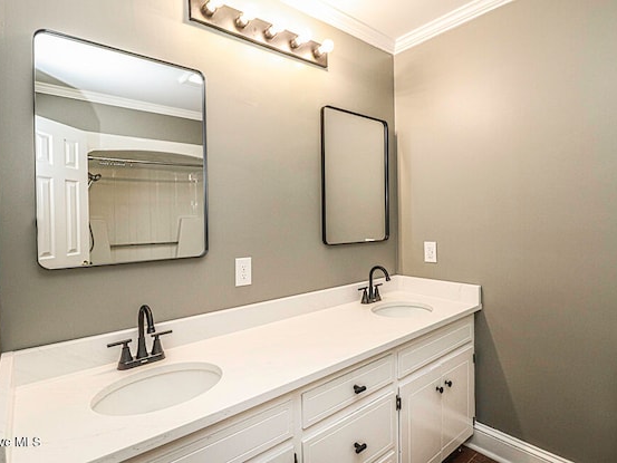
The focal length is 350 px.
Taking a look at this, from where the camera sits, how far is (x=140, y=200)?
4.39 feet

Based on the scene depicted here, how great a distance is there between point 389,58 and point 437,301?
1.60 meters

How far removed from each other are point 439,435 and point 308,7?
89.7 inches

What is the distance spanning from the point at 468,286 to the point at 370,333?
0.84m

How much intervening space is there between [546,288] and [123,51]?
2.14 m

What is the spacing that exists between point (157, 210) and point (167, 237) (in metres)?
0.11

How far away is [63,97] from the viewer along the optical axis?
46.5 inches

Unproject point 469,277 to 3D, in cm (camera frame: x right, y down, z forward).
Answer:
(92, 26, 207)

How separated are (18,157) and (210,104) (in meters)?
0.72

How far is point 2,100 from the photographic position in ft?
3.54

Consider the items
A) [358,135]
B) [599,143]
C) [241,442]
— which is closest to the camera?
[241,442]

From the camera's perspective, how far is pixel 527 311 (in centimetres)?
185

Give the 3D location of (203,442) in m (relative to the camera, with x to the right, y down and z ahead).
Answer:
(-0.28, 0.56, 0.93)

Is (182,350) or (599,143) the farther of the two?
(599,143)

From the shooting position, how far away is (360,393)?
4.44 feet

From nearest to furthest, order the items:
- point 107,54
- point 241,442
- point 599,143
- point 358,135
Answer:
point 241,442 → point 107,54 → point 599,143 → point 358,135

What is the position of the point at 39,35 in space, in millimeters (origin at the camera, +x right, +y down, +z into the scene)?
(-880, -643, 1134)

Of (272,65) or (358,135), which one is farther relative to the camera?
(358,135)

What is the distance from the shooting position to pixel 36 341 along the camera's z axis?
113 centimetres

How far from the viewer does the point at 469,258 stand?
6.79 ft

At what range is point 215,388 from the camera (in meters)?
1.05

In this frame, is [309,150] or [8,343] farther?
[309,150]

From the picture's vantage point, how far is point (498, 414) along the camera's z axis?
6.47 feet
